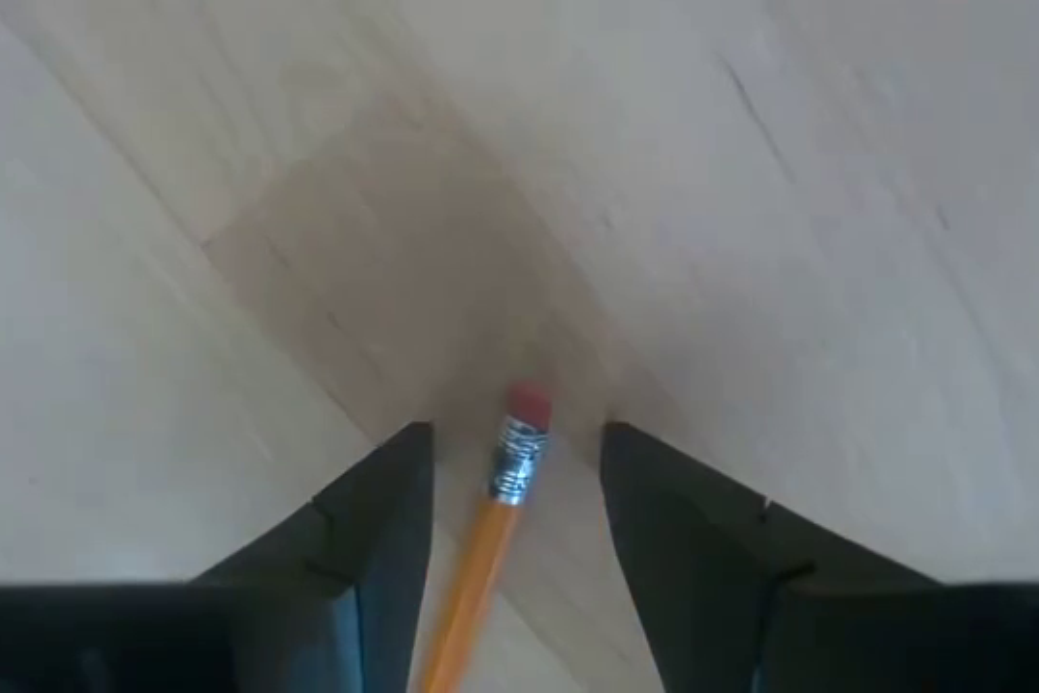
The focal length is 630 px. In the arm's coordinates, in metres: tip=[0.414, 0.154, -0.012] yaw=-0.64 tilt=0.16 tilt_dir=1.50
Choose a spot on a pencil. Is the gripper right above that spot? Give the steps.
Pencil: at (491, 549)
Going straight down, the gripper lands at: (533, 449)
Error right in the image ≈ -0.008 m
Error up in the image ≈ -0.020 m
Image right, in the arm's axes = (cos(yaw), sin(yaw)) = (cos(-0.64), sin(-0.64)) = (0.802, -0.597)
Image up, in the arm's axes = (-sin(yaw), cos(yaw)) = (0.597, 0.802)
Move = error right × image right + error up × image up = -0.008 × (0.802, -0.597) + (-0.020) × (0.597, 0.802) = (-0.018, -0.011) m
New position = tip + move = (0.414, 0.154) + (-0.018, -0.011) = (0.396, 0.143) m
Distance to move = √((-0.018)² + (-0.011)²) = 0.021 m
Lined up (within 0.02 m)? 0.021 ≥ 0.02, so no
